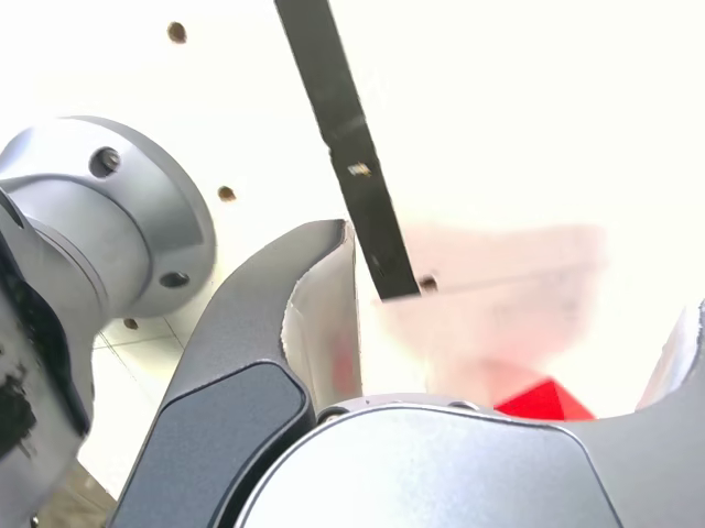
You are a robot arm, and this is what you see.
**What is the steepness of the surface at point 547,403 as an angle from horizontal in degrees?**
64 deg

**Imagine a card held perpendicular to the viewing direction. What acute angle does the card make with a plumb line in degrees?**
58 deg

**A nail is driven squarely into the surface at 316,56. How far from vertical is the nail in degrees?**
1 deg

